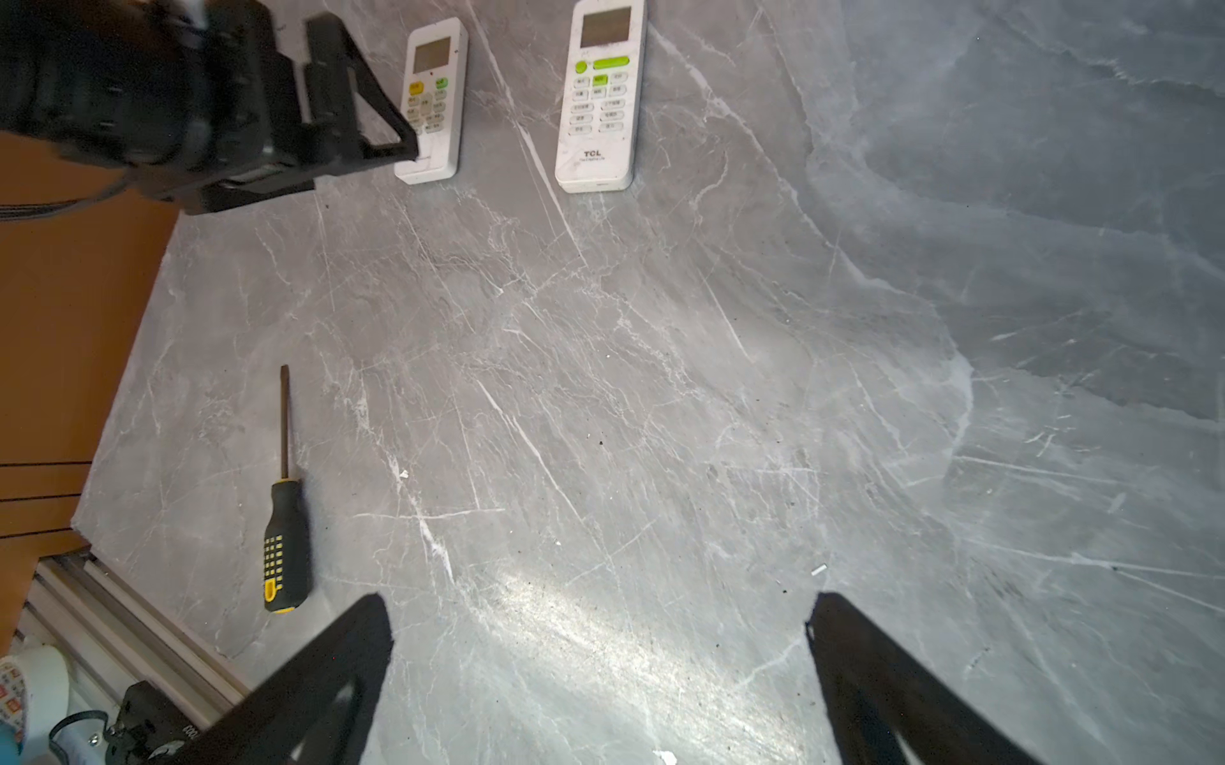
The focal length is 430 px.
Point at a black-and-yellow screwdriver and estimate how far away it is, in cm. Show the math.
Position in the image: (287, 535)
Opposite edges: (288, 368), (288, 611)
Apparent size = 611 - 368 = 243 px
Real size ≈ 19.0 cm
Depth = focal length * real size / apparent size = 430 * 19.0 / 243 = 33.6 cm
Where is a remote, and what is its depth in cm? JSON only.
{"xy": [597, 129], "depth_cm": 30.5}
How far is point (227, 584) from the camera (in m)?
0.379
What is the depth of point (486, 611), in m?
0.297
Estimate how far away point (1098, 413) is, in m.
0.211
